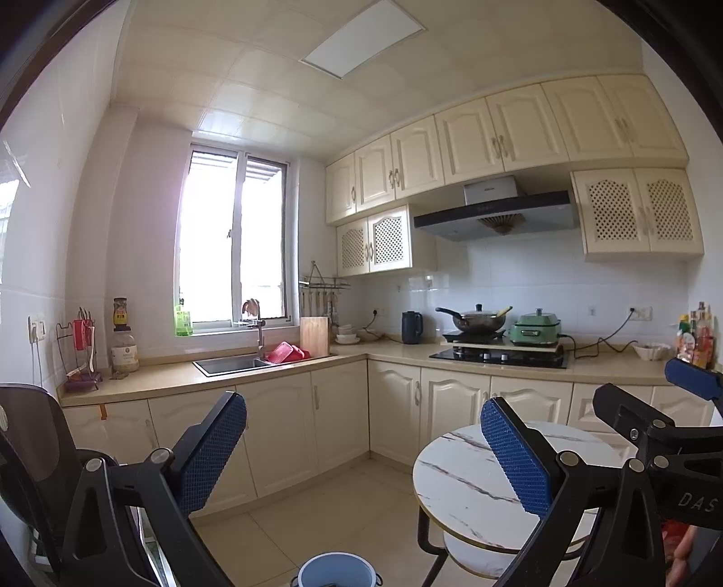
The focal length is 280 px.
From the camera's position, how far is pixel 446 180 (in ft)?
5.381

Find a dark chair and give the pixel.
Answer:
(32,452)

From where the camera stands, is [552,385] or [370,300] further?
[370,300]

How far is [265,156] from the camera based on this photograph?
7.257 feet

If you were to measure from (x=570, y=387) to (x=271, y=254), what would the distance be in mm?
2309

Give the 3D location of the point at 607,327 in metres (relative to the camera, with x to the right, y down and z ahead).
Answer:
(1.527, 0.061, 1.332)

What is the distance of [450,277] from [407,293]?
0.433 metres

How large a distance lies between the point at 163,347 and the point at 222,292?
0.636 metres

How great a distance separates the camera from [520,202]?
128.0cm

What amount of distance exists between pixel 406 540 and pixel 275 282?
81.84 inches

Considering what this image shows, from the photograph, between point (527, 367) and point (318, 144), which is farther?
point (318, 144)

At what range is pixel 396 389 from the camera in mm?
1851

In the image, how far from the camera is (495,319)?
1.623 meters

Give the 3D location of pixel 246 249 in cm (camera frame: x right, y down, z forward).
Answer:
(-94.4, -54.6, 214.6)

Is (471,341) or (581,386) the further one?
(471,341)

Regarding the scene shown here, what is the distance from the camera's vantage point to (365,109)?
67.62 inches

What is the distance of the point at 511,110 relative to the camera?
4.115 ft

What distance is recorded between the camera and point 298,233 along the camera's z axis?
2339 millimetres
